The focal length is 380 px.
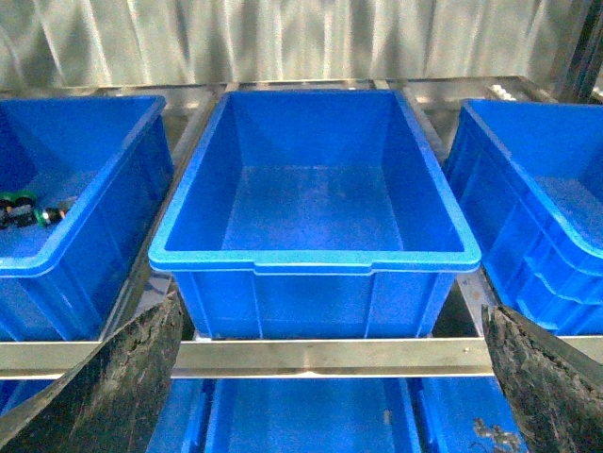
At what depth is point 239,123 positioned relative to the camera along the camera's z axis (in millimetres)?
811

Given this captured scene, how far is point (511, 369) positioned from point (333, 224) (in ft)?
2.045

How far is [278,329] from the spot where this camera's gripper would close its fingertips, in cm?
39.3

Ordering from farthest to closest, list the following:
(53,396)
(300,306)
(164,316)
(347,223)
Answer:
(347,223) → (300,306) → (164,316) → (53,396)

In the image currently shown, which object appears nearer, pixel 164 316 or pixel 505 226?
pixel 164 316

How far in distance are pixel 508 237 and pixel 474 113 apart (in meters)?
0.258

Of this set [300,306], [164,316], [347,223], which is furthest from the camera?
[347,223]

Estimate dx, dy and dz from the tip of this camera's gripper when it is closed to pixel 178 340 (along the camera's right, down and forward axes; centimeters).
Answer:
(-4.1, 0.7, 0.1)

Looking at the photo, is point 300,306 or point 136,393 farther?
point 300,306

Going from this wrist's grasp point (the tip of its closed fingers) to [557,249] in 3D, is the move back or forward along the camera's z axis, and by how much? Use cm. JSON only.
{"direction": "forward", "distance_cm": 31.4}

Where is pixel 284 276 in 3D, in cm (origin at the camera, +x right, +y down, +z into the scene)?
(-1.9, 5.1, 41.4)

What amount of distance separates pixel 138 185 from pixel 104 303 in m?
0.213

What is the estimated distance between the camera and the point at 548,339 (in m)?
0.081

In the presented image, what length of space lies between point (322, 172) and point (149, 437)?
0.797 meters

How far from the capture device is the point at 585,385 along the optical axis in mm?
69

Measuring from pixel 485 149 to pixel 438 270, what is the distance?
0.301 metres

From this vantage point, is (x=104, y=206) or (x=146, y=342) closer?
(x=146, y=342)

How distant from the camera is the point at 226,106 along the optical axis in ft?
2.417

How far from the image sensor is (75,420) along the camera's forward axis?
0.207ft

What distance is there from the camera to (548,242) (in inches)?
17.06

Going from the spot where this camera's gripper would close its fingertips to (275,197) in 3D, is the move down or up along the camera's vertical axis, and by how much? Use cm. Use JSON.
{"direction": "up", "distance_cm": 9.0}

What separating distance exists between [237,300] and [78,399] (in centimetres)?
38.2

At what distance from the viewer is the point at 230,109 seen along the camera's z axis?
76.8 cm

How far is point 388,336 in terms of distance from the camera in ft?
1.586

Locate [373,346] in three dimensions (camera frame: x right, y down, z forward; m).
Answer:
(0.087, 0.141, 0.455)

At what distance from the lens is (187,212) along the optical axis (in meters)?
0.484

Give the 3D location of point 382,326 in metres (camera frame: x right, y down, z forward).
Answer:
(0.101, 0.119, 0.470)
